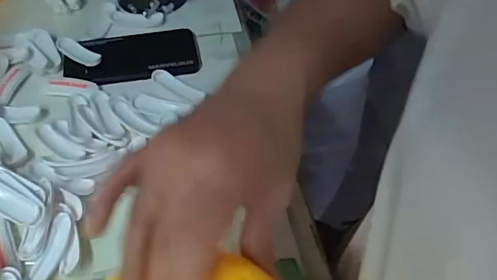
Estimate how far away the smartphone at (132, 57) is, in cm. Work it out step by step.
Edges: (62, 67), (199, 49)
Real size across the line of sight ≈ 16.5 cm
Size in the image = √((199 - 62)² + (67 - 49)²) = 138 px
Focal length ≈ 460 px
Distance = focal length · real size / size in the image = 460 · 16.5 / 138 = 55.0 cm
